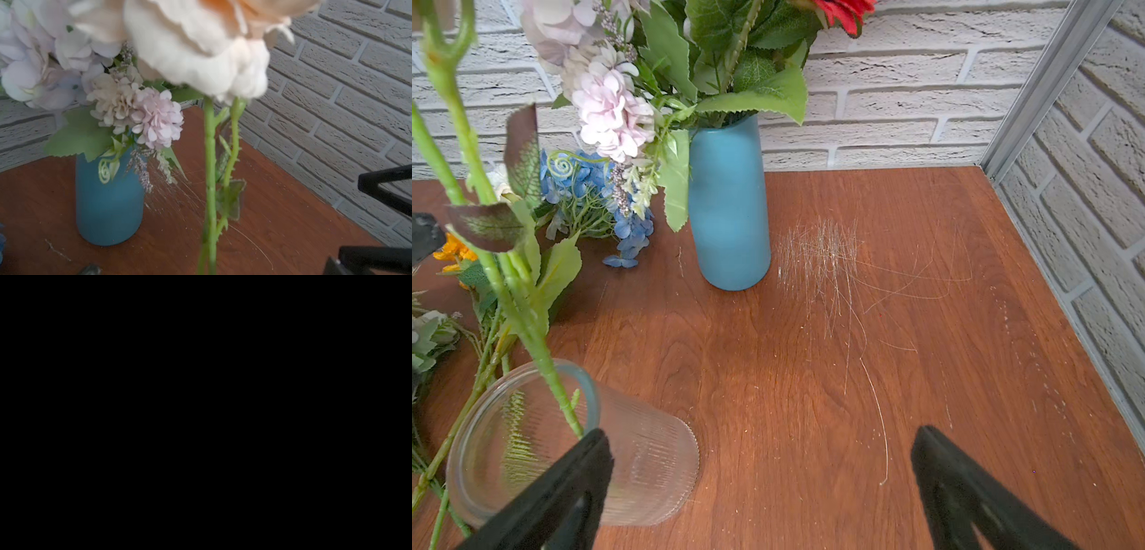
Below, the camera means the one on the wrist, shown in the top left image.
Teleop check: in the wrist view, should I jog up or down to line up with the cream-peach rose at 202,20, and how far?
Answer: You need 88 millimeters up.
